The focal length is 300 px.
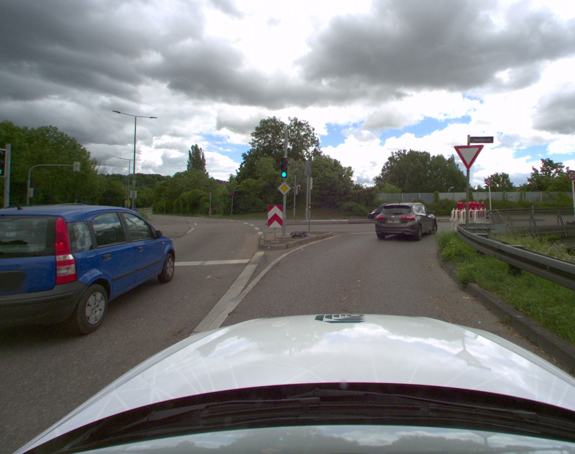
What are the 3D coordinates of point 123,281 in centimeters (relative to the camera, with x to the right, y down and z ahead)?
(-224, 73, 474)

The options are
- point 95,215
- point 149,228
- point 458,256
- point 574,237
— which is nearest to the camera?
point 95,215

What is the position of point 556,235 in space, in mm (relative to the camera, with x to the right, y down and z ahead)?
(13800, 490, 13504)

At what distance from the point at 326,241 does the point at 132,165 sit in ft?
103

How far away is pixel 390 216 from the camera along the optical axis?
11187 millimetres

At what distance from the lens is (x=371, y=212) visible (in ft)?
92.7

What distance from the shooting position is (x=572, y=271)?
119 inches

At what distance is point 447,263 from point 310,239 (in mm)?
6099

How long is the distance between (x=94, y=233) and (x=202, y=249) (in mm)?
6630

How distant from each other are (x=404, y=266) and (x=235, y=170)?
42.3 m

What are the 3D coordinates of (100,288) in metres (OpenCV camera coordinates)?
(-2.31, 0.74, 4.35)

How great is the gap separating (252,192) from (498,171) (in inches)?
2526

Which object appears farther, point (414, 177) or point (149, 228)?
point (414, 177)

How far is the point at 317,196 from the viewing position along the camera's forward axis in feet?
104

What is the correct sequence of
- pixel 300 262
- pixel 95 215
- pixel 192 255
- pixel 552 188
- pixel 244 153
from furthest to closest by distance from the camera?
pixel 244 153, pixel 552 188, pixel 192 255, pixel 300 262, pixel 95 215

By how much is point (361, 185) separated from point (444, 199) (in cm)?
937

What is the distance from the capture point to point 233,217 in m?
33.5

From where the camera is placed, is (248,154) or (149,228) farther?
(248,154)

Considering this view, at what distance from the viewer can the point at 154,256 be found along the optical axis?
566cm

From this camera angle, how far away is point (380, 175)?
70011mm

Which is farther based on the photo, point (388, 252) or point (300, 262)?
point (388, 252)

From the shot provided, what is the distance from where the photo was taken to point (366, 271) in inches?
260

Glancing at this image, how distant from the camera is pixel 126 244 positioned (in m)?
4.91
